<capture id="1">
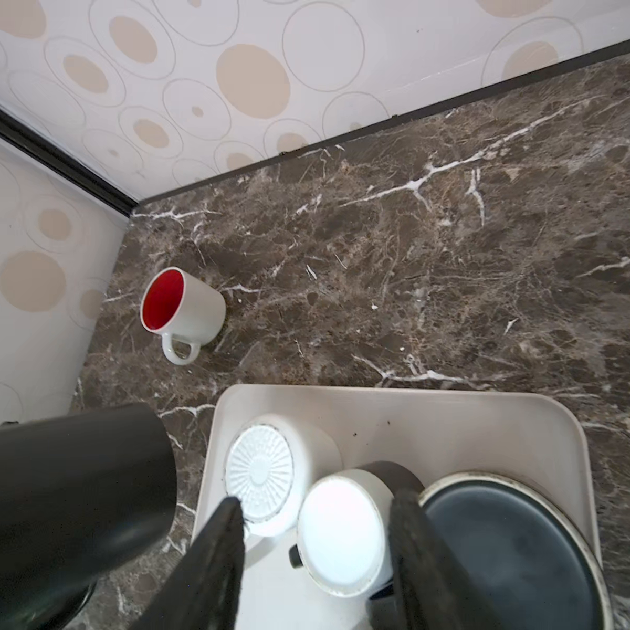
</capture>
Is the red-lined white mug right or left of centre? left
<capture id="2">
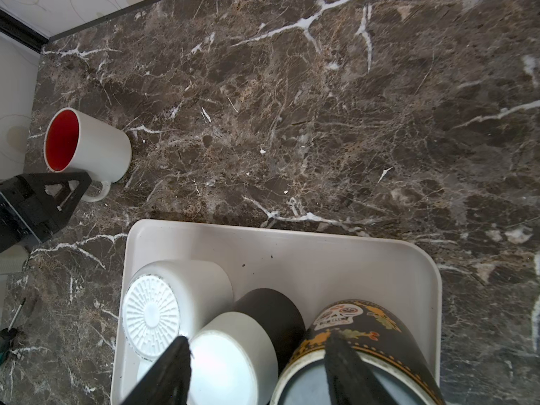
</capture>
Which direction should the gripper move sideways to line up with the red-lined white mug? left
